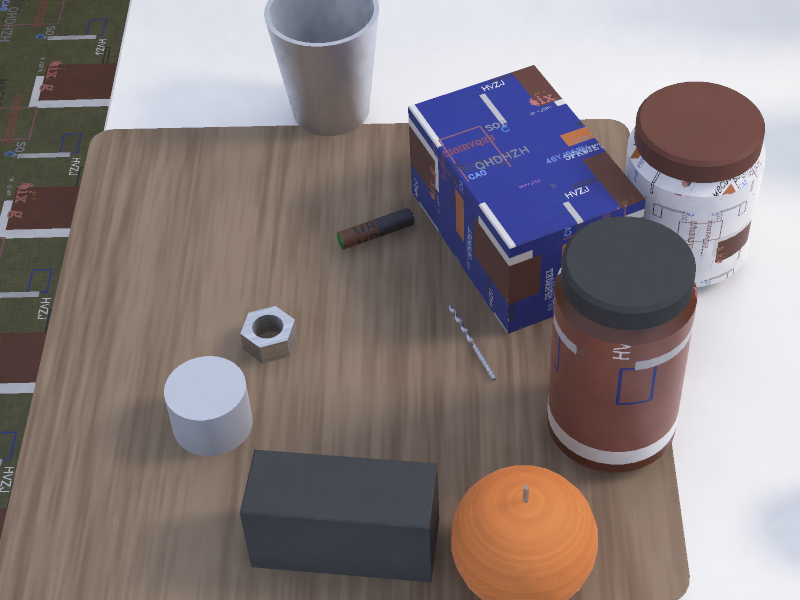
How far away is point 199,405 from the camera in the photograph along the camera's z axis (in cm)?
72.7

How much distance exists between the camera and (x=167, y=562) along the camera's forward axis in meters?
0.702

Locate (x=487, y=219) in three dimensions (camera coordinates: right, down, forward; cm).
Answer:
(4.5, -4.1, 75.4)

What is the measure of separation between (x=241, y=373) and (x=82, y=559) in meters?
0.118

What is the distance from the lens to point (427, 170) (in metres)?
0.820

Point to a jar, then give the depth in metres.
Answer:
(700, 170), 0.737 metres

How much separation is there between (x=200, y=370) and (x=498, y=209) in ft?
0.563

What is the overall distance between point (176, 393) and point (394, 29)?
1.125ft

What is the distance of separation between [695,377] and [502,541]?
18.1cm

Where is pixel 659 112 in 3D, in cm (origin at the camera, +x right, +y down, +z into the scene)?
(13.3, -9.6, 76.0)

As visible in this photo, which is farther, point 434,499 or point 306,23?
point 306,23

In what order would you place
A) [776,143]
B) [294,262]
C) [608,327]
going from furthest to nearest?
1. [776,143]
2. [294,262]
3. [608,327]

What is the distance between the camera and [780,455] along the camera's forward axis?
2.402ft

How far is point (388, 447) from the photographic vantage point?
0.742 meters

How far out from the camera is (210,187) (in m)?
0.873

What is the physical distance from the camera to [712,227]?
764 mm

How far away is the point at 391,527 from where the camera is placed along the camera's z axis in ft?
2.157

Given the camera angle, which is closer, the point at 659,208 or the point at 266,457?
the point at 266,457
